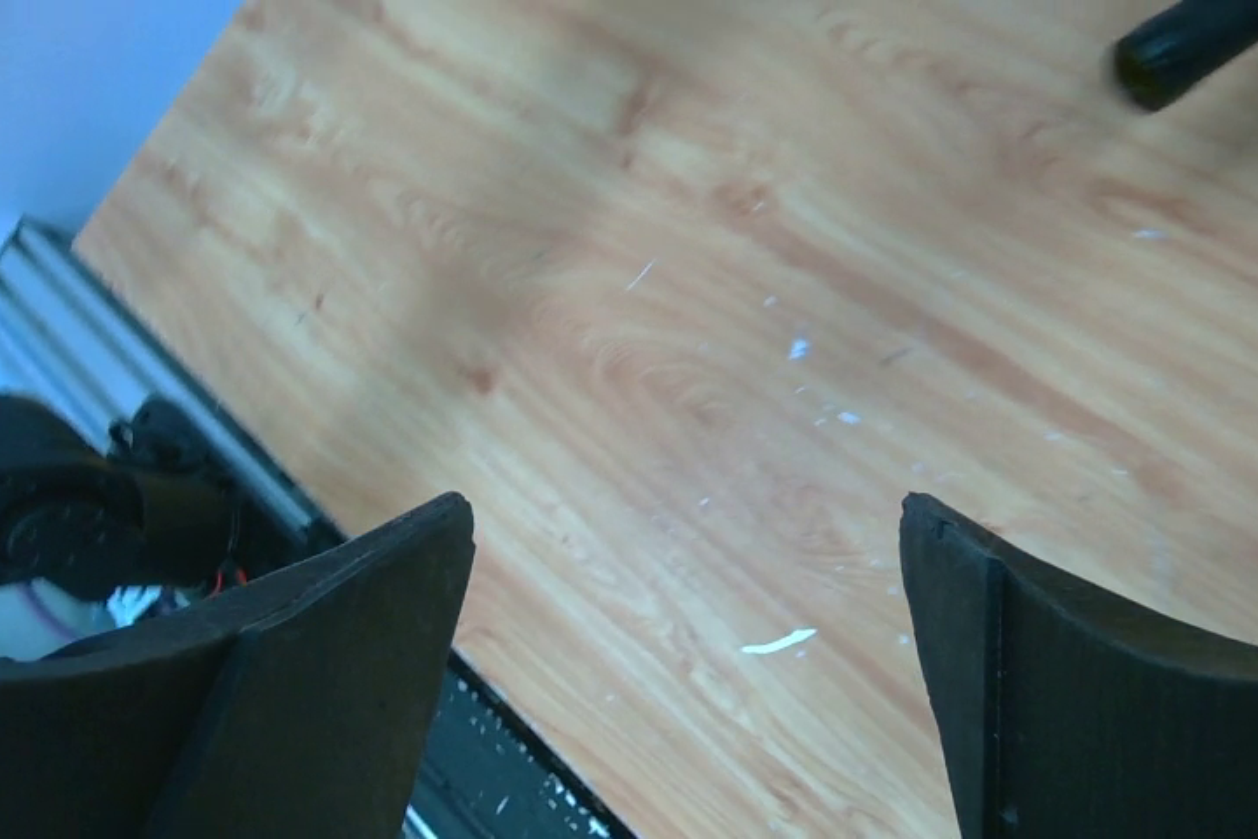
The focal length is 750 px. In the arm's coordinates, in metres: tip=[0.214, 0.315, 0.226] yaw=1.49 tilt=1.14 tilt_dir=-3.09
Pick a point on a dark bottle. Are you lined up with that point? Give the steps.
Dark bottle: pixel (1202, 35)
Spot straight below the gripper: (828, 569)
Error right in the picture: about 0.144 m
Error up in the picture: about 0.167 m
Picture right, in the arm's axes = (cos(yaw), sin(yaw)) = (cos(1.49), sin(1.49)) = (0.081, 0.997)
Picture up, in the arm's axes = (-sin(yaw), cos(yaw)) = (-0.997, 0.081)
Move = error right * picture right + error up * picture up = 0.144 * (0.081, 0.997) + 0.167 * (-0.997, 0.081) = (-0.155, 0.157) m
Target = tip + move = (0.214, 0.315) + (-0.155, 0.157) = (0.059, 0.472) m
Distance to move = sqrt((-0.155)^2 + 0.157^2) = 0.221 m
Lined up (within 0.02 m)? 0.221 >= 0.02, so no
